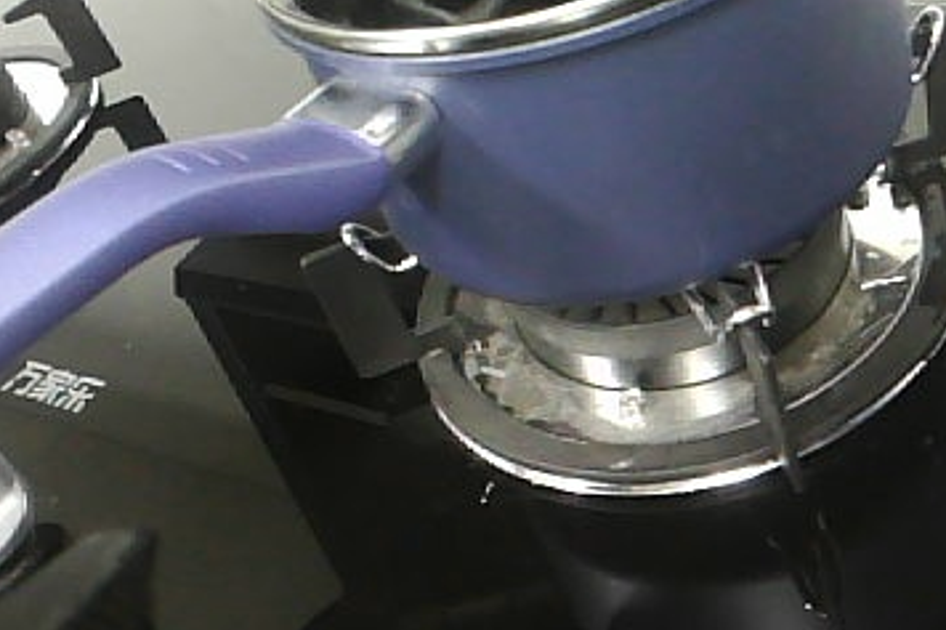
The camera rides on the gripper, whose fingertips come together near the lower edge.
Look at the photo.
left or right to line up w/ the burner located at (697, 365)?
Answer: Easy: right.
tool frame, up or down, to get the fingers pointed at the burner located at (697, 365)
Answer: Move down.
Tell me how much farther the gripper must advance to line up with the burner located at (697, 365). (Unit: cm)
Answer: Approx. 22.3 cm.
